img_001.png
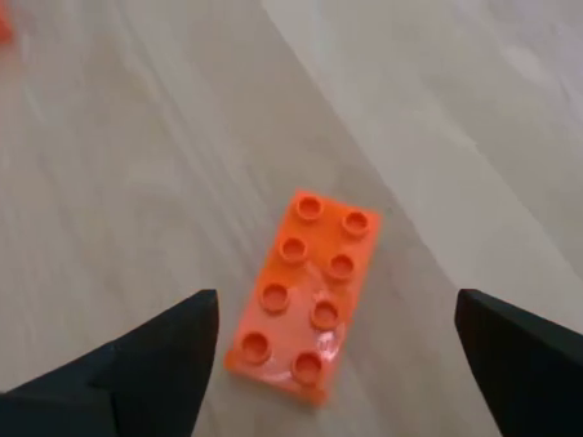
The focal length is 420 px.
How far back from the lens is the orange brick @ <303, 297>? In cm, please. 13.3
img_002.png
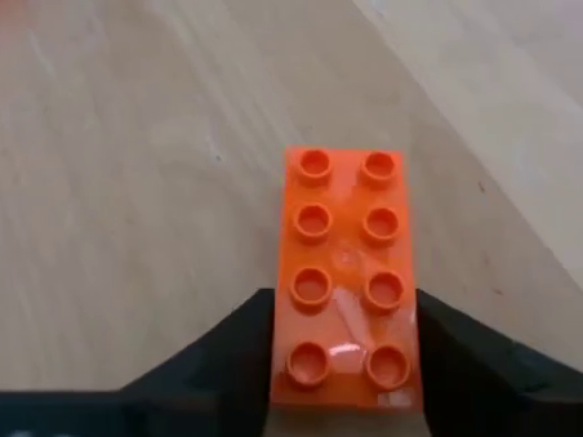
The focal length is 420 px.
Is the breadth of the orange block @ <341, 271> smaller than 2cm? No.
